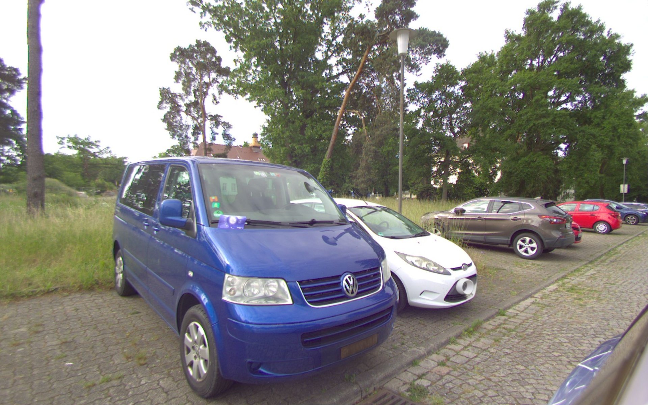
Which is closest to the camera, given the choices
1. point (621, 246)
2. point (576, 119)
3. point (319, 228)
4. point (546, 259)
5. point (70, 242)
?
point (319, 228)

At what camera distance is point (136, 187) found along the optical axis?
4505 mm

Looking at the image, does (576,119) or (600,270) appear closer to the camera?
(600,270)

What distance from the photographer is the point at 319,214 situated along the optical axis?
3577 mm

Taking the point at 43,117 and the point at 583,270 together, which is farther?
the point at 43,117

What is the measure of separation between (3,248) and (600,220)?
21301 millimetres

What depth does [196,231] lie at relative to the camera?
2.80 m

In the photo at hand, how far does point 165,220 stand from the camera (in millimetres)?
2777

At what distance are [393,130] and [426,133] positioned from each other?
829cm

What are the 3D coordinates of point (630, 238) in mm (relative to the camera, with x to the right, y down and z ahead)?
(12365, 1537, 13334)

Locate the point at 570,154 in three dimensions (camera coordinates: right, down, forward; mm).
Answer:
(30335, -5185, 40524)

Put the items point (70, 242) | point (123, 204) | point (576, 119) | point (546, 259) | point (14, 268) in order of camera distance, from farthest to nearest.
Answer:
point (576, 119)
point (546, 259)
point (70, 242)
point (14, 268)
point (123, 204)

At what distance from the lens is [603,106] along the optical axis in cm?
4209

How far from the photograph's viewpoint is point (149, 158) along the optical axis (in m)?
4.86

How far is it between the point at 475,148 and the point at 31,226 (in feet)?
138

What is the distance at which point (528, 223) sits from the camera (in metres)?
8.85

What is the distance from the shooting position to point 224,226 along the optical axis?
8.87 feet

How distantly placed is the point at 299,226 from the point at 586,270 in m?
7.77

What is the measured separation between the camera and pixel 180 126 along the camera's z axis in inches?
1795

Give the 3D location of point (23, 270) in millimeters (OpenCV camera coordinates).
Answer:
(-4620, 1073, 5231)

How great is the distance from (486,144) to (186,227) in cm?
4196

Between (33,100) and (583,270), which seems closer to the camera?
(583,270)

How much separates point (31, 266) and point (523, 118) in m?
50.4
